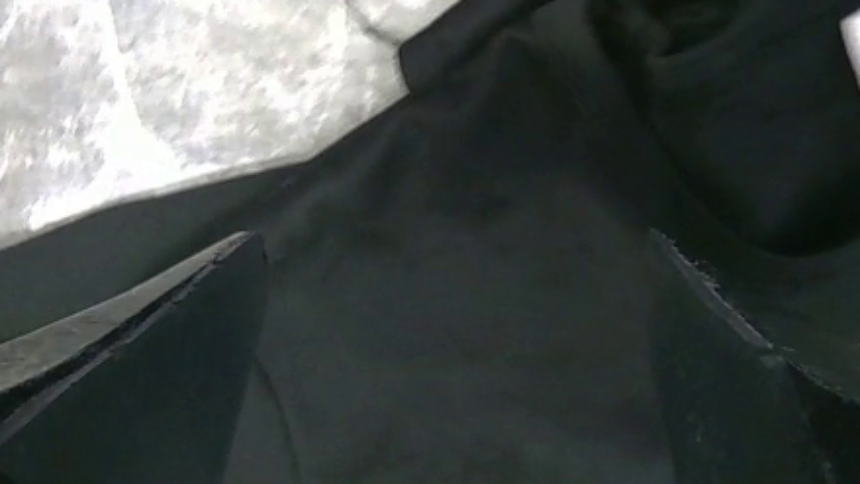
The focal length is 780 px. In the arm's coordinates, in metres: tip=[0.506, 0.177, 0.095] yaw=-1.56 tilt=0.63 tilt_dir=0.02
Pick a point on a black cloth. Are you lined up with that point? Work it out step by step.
Black cloth: at (451, 410)
Spot straight below the gripper: (461, 176)
Error right in the picture: about -0.004 m
Error up in the picture: about -0.064 m
Picture right, in the arm's axes = (cos(yaw), sin(yaw)) = (cos(-1.56), sin(-1.56)) = (0.011, -1.000)
Picture up, in the arm's axes = (-sin(yaw), cos(yaw)) = (1.000, 0.011)
Move = error right * picture right + error up * picture up = -0.004 * (0.011, -1.000) + (-0.064) * (1.000, 0.011) = (-0.064, 0.003) m
Target = tip + move = (0.506, 0.177) + (-0.064, 0.003) = (0.442, 0.180) m
Distance to move = sqrt((-0.064)^2 + 0.003^2) = 0.064 m
Lined up (within 0.02 m)? 0.064 >= 0.02, so no
